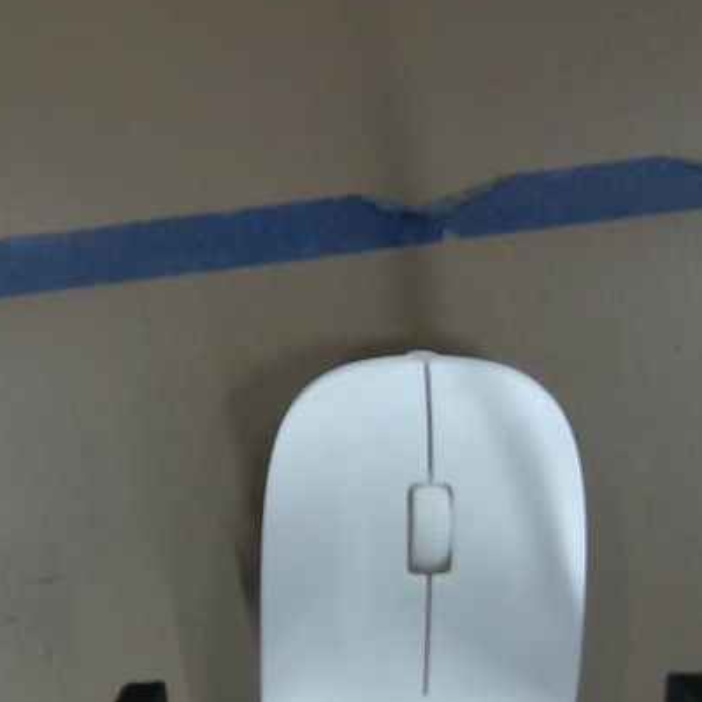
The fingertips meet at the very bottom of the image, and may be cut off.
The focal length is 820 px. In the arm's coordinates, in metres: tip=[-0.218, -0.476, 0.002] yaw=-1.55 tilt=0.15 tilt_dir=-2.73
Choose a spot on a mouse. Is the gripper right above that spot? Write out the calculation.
Mouse: at (423, 597)
Going straight down, the gripper lands at: (411, 695)
Gap right in the image ≈ 0.002 m
Gap up in the image ≈ 0.026 m
Image right, in the arm's axes = (cos(yaw), sin(yaw)) = (cos(-1.55), sin(-1.55)) = (0.021, -1.000)
Image up, in the arm's axes = (-sin(yaw), cos(yaw)) = (1.000, 0.021)
Move = gap right * image right + gap up * image up = 0.002 * (0.021, -1.000) + 0.026 * (1.000, 0.021) = (0.026, -0.001) m
New position = tip + move = (-0.218, -0.476) + (0.026, -0.001) = (-0.192, -0.477) m
Length of the move = sqrt(0.026^2 + (-0.001)^2) = 0.026 m
Lined up (within 0.02 m)? 0.026 >= 0.02, so no
